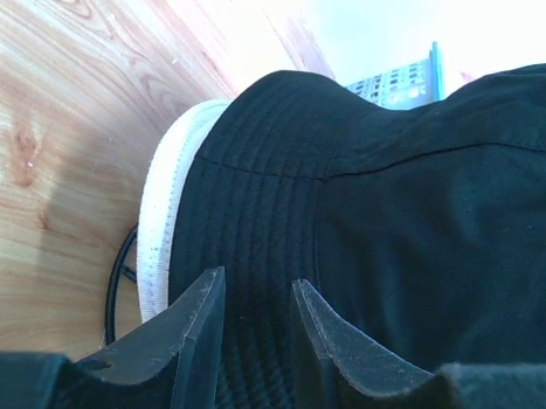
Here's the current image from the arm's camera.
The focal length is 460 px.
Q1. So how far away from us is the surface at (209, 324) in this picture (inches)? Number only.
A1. 4.3

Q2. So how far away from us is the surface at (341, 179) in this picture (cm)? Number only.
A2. 18.0

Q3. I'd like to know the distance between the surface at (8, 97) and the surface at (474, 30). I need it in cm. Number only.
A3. 75.5

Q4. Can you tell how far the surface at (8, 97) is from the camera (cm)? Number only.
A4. 20.2

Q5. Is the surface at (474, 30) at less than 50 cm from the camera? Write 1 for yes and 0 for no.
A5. 0

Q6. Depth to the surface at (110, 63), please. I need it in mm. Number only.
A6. 270

